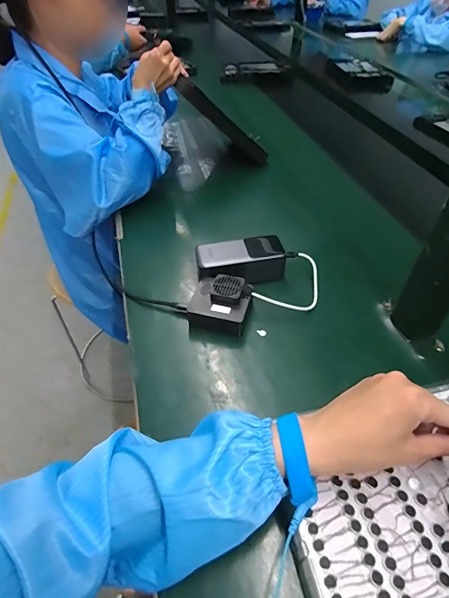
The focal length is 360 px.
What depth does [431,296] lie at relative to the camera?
1.377 ft

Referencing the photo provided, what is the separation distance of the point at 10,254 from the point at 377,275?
173.5 centimetres

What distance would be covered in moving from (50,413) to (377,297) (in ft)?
4.023

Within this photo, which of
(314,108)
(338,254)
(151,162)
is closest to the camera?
(338,254)

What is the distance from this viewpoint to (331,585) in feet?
0.905

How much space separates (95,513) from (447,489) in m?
0.305

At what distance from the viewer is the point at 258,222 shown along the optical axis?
0.709m

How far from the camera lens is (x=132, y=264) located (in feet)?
1.944

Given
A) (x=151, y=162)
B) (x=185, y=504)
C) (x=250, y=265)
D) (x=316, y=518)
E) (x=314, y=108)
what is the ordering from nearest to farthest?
(x=185, y=504)
(x=316, y=518)
(x=250, y=265)
(x=151, y=162)
(x=314, y=108)

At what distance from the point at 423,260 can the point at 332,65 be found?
1.337 meters

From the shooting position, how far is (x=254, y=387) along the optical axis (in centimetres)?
43.8

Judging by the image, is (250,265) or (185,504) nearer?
(185,504)

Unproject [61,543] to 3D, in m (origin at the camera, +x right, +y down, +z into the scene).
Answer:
(-0.124, 0.186, 0.274)

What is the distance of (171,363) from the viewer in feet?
1.511

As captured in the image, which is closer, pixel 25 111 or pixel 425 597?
pixel 425 597

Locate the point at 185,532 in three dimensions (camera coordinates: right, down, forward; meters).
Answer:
(-0.030, 0.176, 0.273)

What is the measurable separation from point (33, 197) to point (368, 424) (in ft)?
2.578

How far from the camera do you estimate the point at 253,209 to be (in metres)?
0.737

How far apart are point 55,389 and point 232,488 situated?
1284mm

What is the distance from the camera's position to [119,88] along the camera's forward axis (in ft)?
2.919

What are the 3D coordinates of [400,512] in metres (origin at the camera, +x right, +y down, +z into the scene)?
(0.151, 0.183, 0.310)

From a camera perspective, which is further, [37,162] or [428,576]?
[37,162]

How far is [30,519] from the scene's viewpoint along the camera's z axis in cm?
26.8
